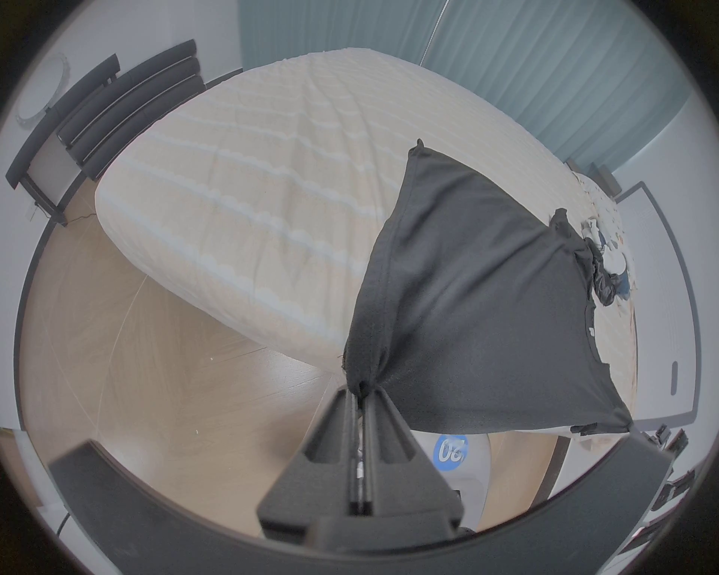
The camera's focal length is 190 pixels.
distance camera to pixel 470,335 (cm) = 20.5
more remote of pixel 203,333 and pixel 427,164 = pixel 203,333
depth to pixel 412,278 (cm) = 20.7
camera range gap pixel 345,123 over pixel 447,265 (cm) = 7.3
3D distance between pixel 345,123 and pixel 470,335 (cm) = 40.5
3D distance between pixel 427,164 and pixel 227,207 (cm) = 29.9
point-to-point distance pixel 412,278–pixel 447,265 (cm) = 5.6
